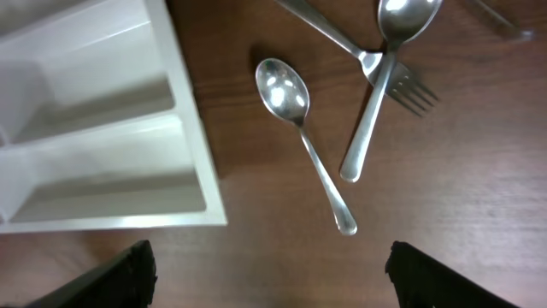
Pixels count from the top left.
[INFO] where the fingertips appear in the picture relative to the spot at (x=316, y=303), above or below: above
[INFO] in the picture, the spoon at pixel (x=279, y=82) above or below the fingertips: above
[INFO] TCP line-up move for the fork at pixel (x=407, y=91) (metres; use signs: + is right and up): [0.116, 0.021]
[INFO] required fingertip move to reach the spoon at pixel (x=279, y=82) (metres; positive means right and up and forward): [0.007, 0.025, 0.180]
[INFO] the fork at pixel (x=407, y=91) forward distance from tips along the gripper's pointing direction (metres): 0.168
